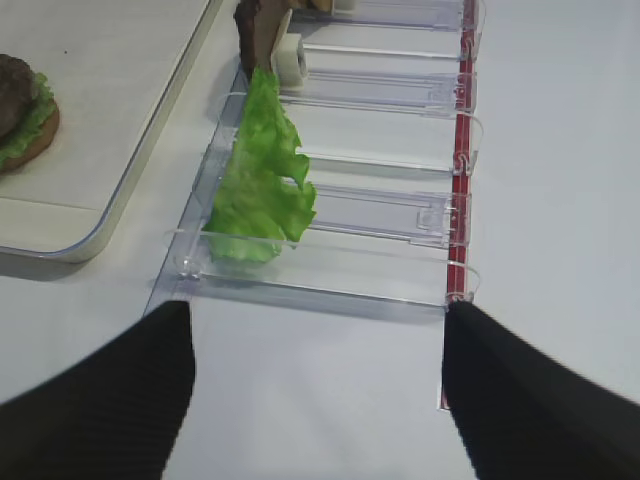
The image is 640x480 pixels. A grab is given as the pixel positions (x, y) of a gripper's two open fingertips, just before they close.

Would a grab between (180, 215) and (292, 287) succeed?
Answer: No

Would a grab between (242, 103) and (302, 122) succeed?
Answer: Yes

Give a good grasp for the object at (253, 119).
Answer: [[202, 126], [340, 141]]

